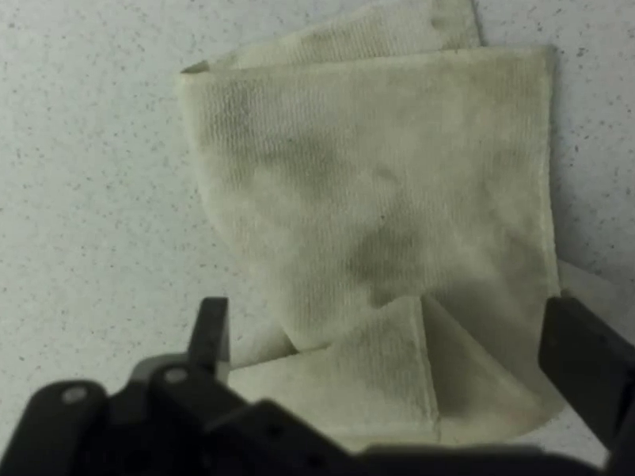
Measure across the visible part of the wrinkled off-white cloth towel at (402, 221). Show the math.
Actual span ≈ 14.6 cm
Endpoints: (233, 252), (548, 196)
Apparent span = sqrt((548 - 233)^2 + (252 - 196)^2) = 320 px
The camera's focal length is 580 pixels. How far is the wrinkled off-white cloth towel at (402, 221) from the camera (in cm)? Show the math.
Distance = focal length * actual span / apparent span = 580 * 14.6 / 320 = 26.5 cm
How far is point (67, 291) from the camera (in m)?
0.301
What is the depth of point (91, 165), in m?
0.276
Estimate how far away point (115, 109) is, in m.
0.265
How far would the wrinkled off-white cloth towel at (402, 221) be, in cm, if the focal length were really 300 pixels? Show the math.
Distance = focal length * actual span / apparent span = 300 * 14.6 / 320 = 13.7 cm
